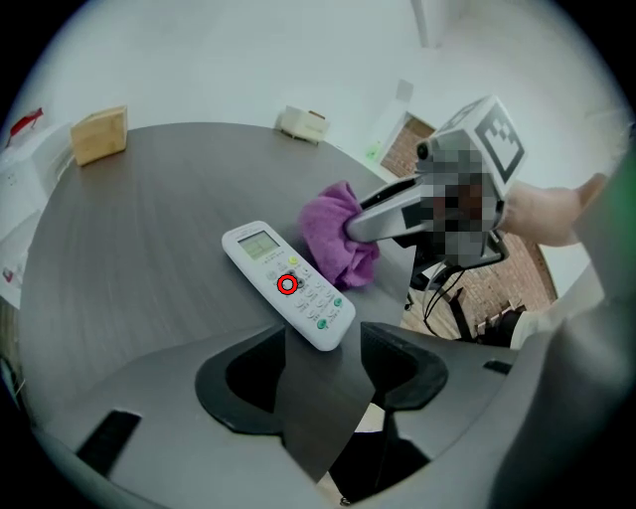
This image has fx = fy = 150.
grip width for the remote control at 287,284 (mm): 46
